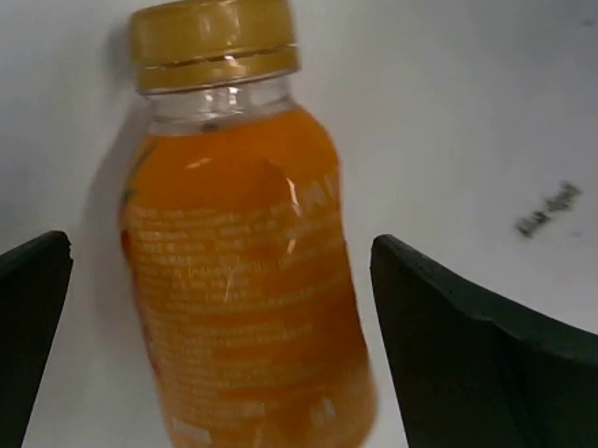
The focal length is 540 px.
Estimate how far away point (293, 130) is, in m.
0.118
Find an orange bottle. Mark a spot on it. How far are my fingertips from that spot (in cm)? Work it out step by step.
Where the fingertips would meet: pixel (217, 244), depth ≈ 14.9 cm
Orange bottle: pixel (247, 315), depth ≈ 11.3 cm
Forward = object depth - fingertip depth = 11.3 - 14.9 = -3.6 cm
Right of the fingertips ≈ 0.8 cm
Down from the fingertips ≈ 1.0 cm
Distance = √(forward² + right² + down²) = √((-3.6)² + 0.8² + 1.0²) = 3.8 cm
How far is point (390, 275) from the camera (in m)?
0.128
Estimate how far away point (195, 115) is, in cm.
11.7
